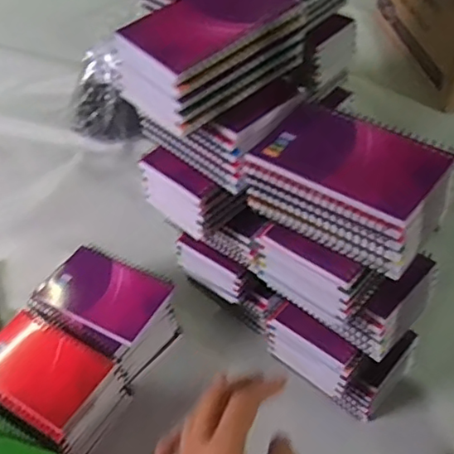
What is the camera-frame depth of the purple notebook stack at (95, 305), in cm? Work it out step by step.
Edges: (62, 263), (169, 346)
Physical size across the line of sight ≈ 15.4 cm
Size in the image = √((169 − 62)² + (346 − 263)²) = 135 px
Focal length ≈ 580 px
Depth = focal length × physical size ÷ size in the image = 580 × 15.4 ÷ 135 = 66.2 cm
